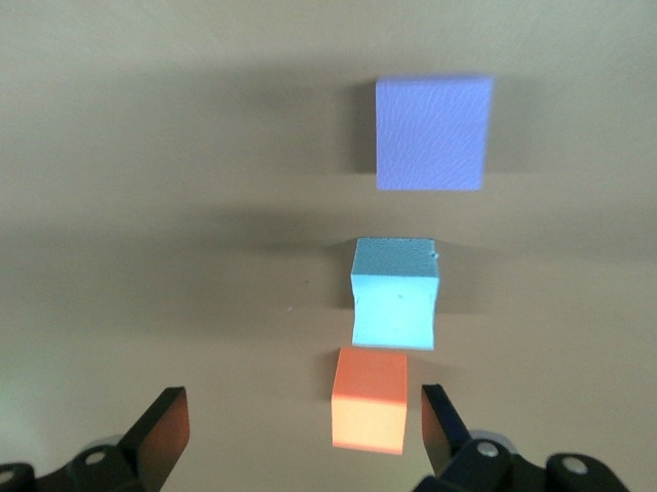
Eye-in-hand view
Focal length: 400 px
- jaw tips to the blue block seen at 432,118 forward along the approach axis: 6.4 cm
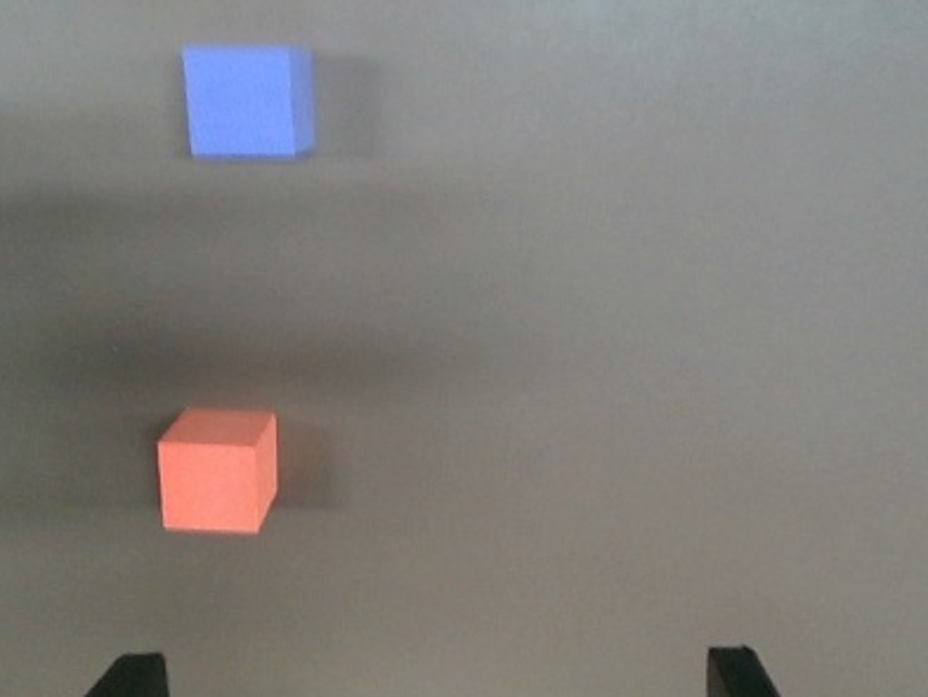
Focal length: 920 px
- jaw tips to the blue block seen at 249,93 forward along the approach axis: 36.7 cm
